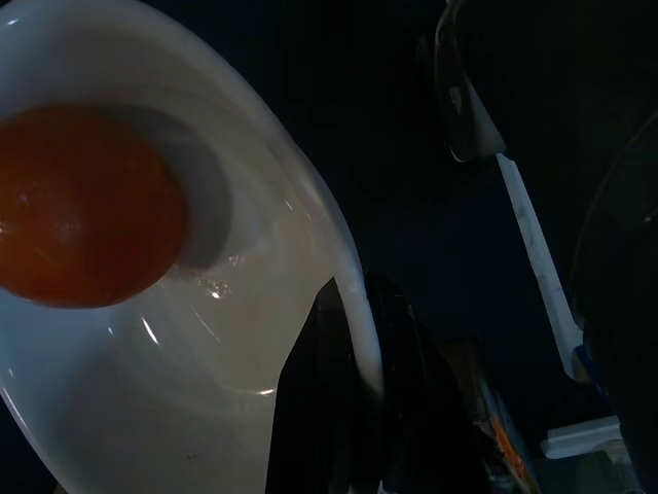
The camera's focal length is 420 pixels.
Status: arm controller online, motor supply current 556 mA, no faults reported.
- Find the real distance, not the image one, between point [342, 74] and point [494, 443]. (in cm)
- 34.1 centimeters
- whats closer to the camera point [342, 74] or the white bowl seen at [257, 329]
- the white bowl seen at [257, 329]
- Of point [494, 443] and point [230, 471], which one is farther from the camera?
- point [494, 443]
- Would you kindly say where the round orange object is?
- In the white bowl
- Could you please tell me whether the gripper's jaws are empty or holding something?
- Holding the rim
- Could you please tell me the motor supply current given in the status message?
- The motor supply current is 556 mA.
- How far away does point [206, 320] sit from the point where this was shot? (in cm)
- 14.8 centimeters
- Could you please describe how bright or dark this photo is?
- Dark and dimly lit
